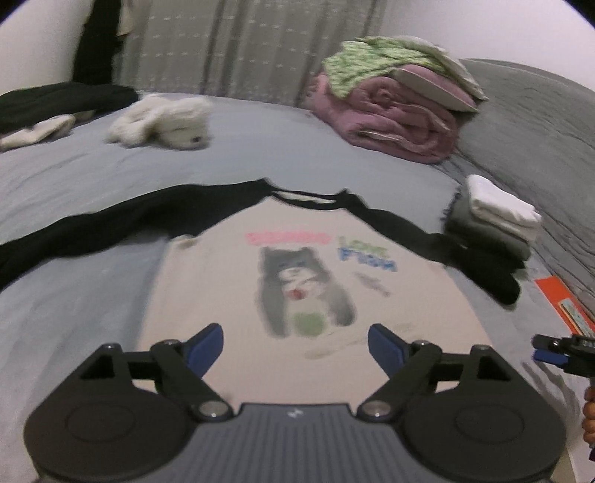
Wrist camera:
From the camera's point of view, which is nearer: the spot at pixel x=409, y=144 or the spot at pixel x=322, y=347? I'd say the spot at pixel x=322, y=347.
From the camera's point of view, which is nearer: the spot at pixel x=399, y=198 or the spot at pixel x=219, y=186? I'd say the spot at pixel x=219, y=186.
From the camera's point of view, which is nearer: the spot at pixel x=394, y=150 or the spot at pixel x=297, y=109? I'd say the spot at pixel x=394, y=150.
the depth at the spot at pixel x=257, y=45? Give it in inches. Approximately 68.0 inches.
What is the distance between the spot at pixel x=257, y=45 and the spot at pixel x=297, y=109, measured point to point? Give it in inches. Around 41.6 inches, point to point.
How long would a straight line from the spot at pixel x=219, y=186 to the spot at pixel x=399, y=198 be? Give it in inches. About 15.3 inches.
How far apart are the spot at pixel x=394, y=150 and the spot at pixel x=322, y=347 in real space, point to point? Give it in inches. Close to 37.0 inches.
